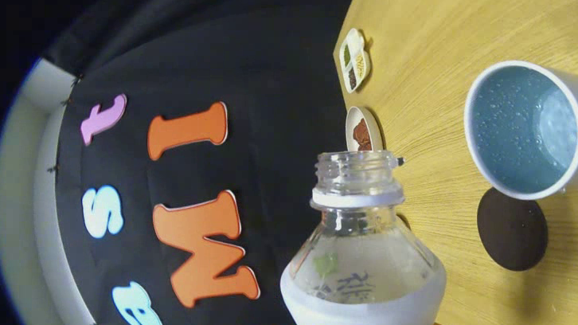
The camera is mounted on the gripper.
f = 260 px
- How much distance lies between the wooden table at pixel column 570, row 297 and the dark round coaster at pixel column 513, row 229, point to point?
- About 9.9 centimetres, straight-line.
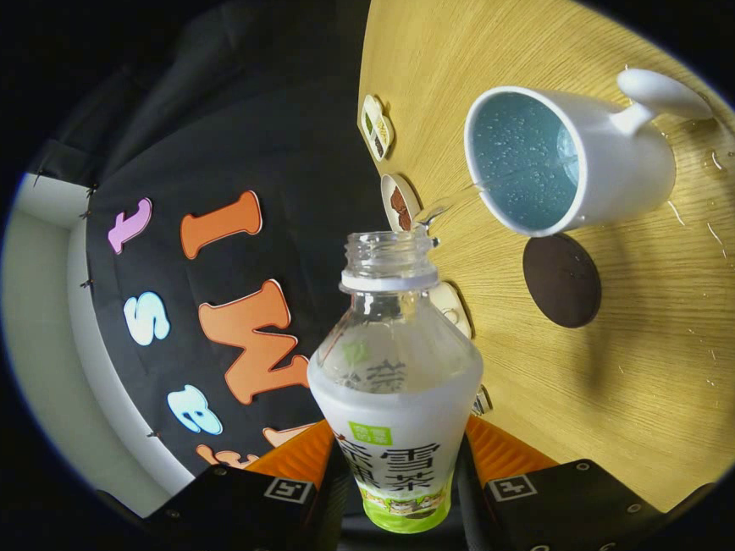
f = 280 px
- How much distance lies between pixel column 339, row 296 and the single white cup at pixel column 572, row 163, point to point?
- About 63.8 centimetres, straight-line.
